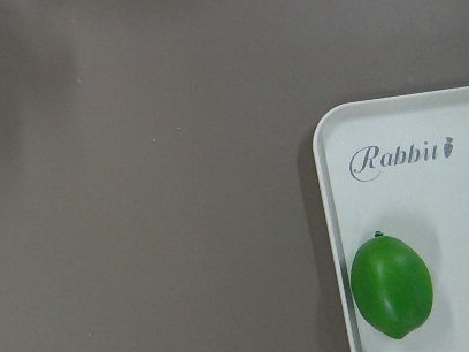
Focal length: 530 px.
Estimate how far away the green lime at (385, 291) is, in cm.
38.0
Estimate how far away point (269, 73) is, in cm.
44.1
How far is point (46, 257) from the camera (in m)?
0.416
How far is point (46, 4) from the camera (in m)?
0.450
